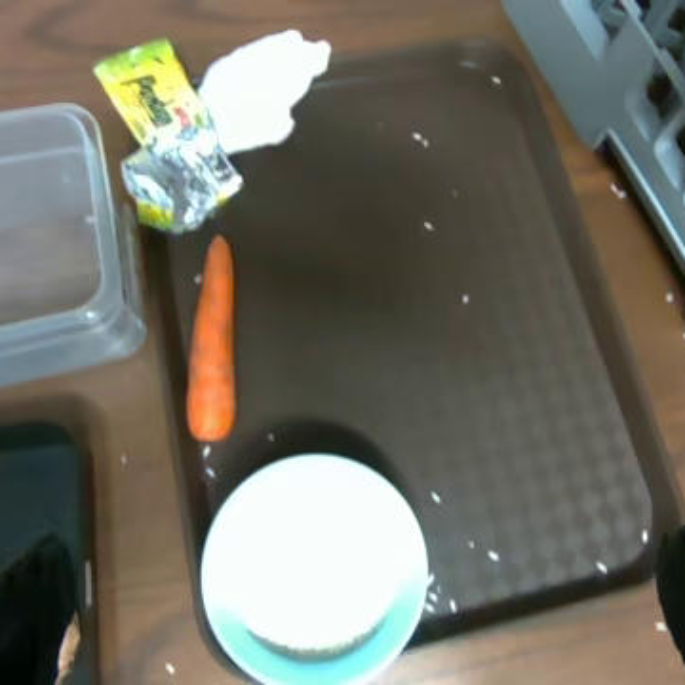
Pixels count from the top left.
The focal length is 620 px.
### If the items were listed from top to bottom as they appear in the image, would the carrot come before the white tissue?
no

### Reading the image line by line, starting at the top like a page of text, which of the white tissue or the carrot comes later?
the carrot

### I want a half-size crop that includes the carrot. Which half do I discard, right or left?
right

